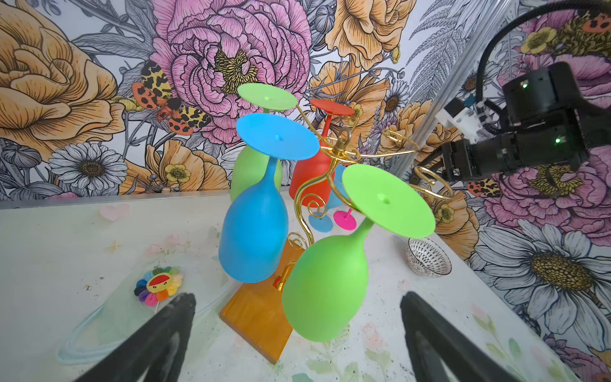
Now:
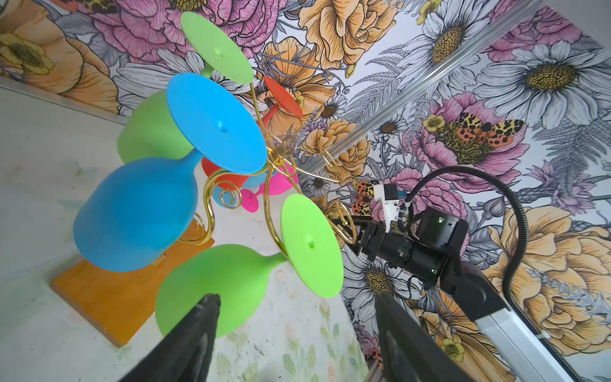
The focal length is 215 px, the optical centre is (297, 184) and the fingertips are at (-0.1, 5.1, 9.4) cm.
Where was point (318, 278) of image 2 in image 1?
[403, 223]
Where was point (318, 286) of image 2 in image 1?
[405, 229]
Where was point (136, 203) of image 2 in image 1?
[245, 219]
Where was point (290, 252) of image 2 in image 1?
[364, 209]
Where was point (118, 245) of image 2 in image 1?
[245, 257]
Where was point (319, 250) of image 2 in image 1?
[397, 203]
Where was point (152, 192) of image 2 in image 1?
[252, 210]
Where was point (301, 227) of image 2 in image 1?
[370, 190]
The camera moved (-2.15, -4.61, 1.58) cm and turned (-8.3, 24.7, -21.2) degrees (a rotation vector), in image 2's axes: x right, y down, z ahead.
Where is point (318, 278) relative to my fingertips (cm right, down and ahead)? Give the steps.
Same point in image 1: (403, 223)
Lens distortion: small
Corrected for the turn = (403, 223) rotated by (8.3, -24.7, 21.2) degrees = (291, 205)
Disparity in y = 205 − 278 = -73 px
Pixels from centre = 205 − 184 = 21 px
Depth = (focal length × move down − pixels from centre × move ahead) ÷ disparity = (215 × (-4.61) − 21 × 1.58) ÷ (-73) = (-991.15 − 33.18) ÷ (-73) = -1024.33 ÷ (-73) = 14.0 cm
Right of the camera ≈ 1.3 cm
Down from the camera ≈ 5.8 cm
Offset = (right, down, depth) − fingertips = (1.3, 5.8, 14.0) − (-0.1, 5.1, 9.4) = (1.4, 0.7, 4.6) cm
Would closing now pinch that exact spot? no
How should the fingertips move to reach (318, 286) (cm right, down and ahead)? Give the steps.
Same point in image 1: (405, 229)
Lens distortion: small
Corrected for the turn = (405, 229) rotated by (8.3, -24.7, 21.2) degrees = (290, 211)
Disparity in y = 211 − 286 = -75 px
Pixels from centre = 211 − 184 = 27 px
Depth = (focal length × move down − pixels from centre × move ahead) ÷ disparity = (215 × (-4.61) − 27 × 1.58) ÷ (-75) = (-991.15 − 42.66) ÷ (-75) = -1033.81 ÷ (-75) = 13.8 cm
Right of the camera ≈ 1.3 cm
Down from the camera ≈ 6.1 cm
Offset = (right, down, depth) − fingertips = (1.3, 6.1, 13.8) − (-0.1, 5.1, 9.4) = (1.4, 1.0, 4.4) cm
Would closing now pinch that exact spot? no
